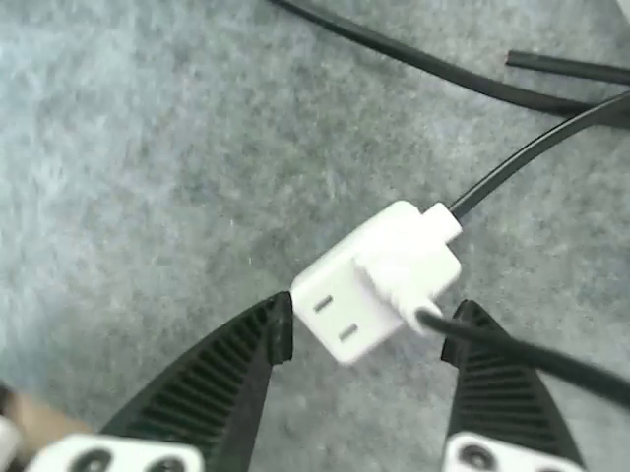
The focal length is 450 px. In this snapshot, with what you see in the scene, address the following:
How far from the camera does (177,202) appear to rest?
16.2 cm

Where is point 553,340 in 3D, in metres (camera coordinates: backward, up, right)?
(-0.160, -0.039, 0.087)

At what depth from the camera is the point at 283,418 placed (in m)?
0.18

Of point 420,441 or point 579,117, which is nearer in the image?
point 579,117

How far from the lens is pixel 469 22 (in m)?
0.14

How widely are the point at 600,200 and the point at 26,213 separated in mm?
204

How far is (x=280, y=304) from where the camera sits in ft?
0.41

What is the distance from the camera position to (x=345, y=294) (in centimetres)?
13.0

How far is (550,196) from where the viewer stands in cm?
15.0

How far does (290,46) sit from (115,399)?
0.499 feet

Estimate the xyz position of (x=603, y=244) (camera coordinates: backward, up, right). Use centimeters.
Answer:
(-15.2, -0.4, 9.9)

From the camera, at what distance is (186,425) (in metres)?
0.08

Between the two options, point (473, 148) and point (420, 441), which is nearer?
point (473, 148)

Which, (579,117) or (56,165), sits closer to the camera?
(579,117)

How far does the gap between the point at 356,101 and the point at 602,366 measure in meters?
0.13

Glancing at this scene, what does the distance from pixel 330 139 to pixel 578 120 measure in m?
0.08

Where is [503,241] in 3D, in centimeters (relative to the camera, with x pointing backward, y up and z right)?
(-15.5, -0.3, 6.6)

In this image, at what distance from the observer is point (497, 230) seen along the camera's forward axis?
154mm

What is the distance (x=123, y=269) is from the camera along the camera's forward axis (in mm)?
169

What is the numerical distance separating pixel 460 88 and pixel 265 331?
100 millimetres

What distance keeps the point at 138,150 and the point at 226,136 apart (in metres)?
0.03
